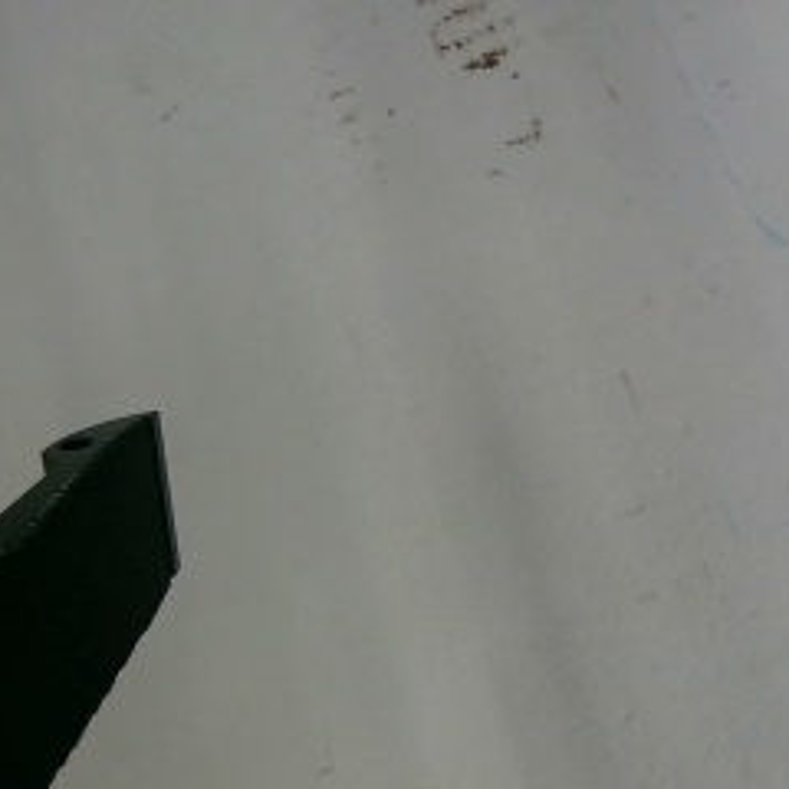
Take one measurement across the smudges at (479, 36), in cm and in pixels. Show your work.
Physical size ≈ 3.0 cm
Edges: (429, 36), (511, 36)
Apparent size = 511 - 429 = 82 px
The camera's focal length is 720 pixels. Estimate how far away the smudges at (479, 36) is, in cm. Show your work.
Depth = focal length * physical size / apparent size = 720 * 3.0 / 82 = 26.3 cm
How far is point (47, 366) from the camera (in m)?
0.255
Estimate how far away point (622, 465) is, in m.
0.235
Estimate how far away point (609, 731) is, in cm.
22.2
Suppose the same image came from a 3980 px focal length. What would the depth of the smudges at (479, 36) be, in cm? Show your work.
Depth = focal length * physical size / apparent size = 3980 * 3.0 / 82 = 145.6 cm
